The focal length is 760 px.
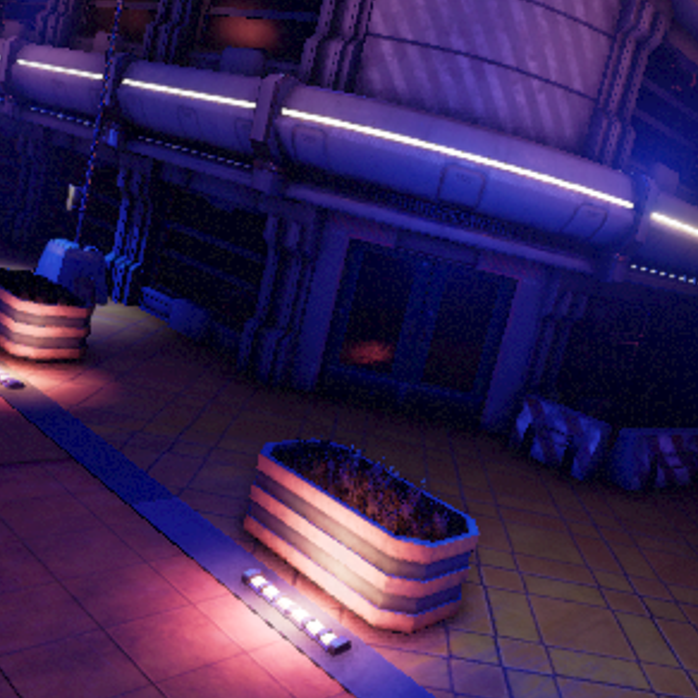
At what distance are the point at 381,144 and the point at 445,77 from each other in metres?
1.63

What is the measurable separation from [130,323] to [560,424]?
26.4 ft

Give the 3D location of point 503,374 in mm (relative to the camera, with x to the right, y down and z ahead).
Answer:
(2656, 421, 12614)

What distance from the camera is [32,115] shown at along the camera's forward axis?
18.5 meters

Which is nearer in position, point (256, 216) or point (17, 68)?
point (256, 216)

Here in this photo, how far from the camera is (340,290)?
12.6m

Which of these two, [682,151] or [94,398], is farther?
[682,151]

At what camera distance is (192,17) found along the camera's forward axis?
15.3 metres

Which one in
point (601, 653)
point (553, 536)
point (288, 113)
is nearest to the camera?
point (601, 653)

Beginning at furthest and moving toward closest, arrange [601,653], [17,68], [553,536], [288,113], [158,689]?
1. [17,68]
2. [288,113]
3. [553,536]
4. [601,653]
5. [158,689]

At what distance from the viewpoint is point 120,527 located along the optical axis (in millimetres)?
7276

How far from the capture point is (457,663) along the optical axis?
603 centimetres

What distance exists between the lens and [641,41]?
11.8 metres

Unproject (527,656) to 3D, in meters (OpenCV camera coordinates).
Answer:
(1.53, 2.58, 6.29)

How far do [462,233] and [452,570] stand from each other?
5.90m

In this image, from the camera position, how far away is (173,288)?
1597cm

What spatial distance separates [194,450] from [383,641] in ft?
13.0

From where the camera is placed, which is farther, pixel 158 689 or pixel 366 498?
pixel 366 498

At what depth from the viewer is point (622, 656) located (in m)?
6.54

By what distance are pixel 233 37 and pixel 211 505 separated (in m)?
10.0

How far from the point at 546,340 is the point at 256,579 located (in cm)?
742

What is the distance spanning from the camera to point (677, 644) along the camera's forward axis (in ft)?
22.7

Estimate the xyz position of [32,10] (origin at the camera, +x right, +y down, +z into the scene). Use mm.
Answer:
(-7837, -8669, 21113)
